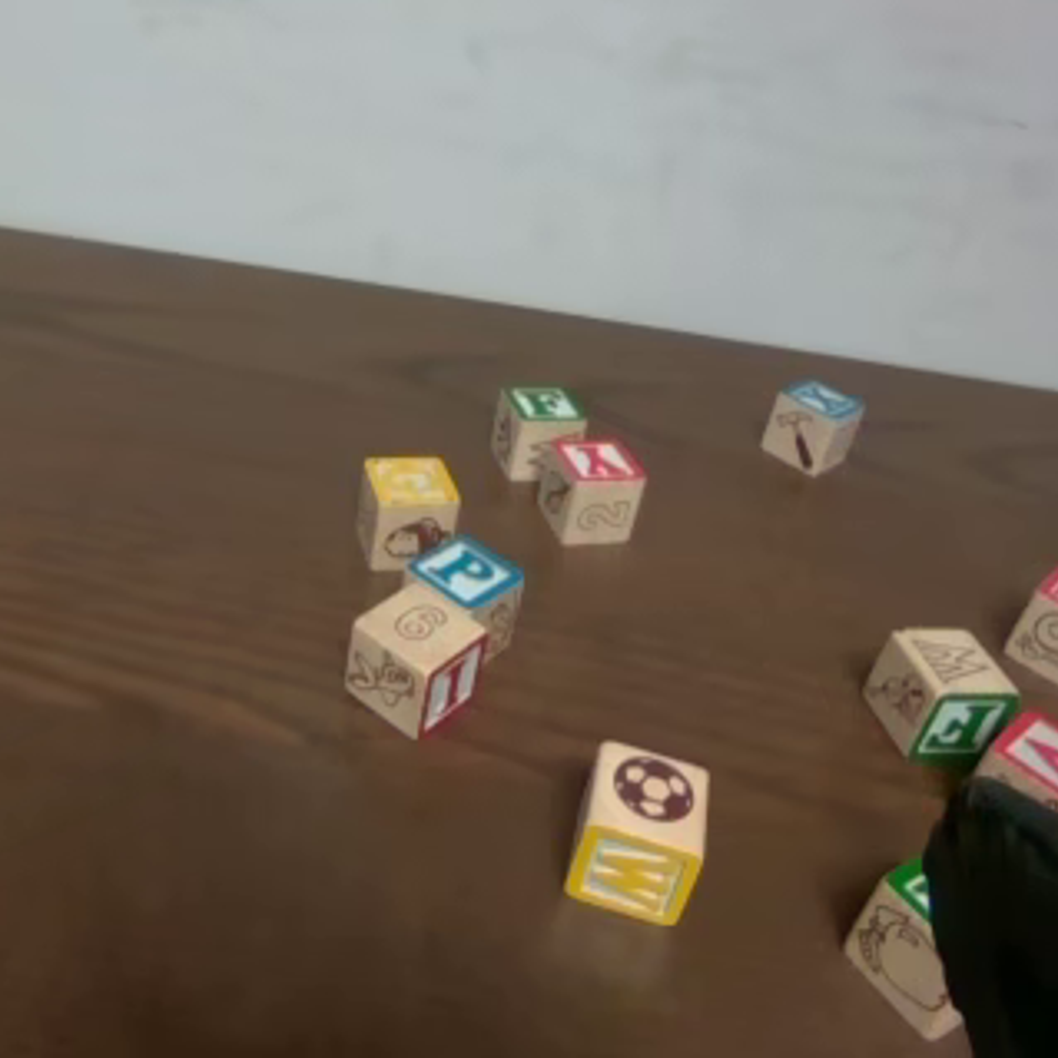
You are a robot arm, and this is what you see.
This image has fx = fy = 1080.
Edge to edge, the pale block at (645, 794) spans 3.1 cm.
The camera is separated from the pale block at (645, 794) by 28.0 cm.
